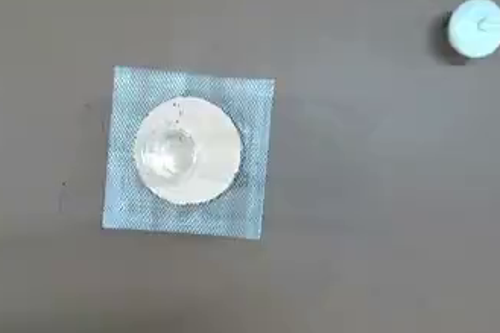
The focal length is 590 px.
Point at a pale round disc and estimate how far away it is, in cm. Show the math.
Position in the image: (187, 140)
Edge pixels: (134, 151), (240, 151)
Size in pixels = 240 − 134 = 106 px
Actual size ≈ 8.2 cm
Depth = focal length × actual size ÷ size in pixels = 590 × 8.2 ÷ 106 = 45.6 cm
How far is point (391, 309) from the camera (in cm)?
59.8
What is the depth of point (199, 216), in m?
0.468
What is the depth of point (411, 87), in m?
0.569
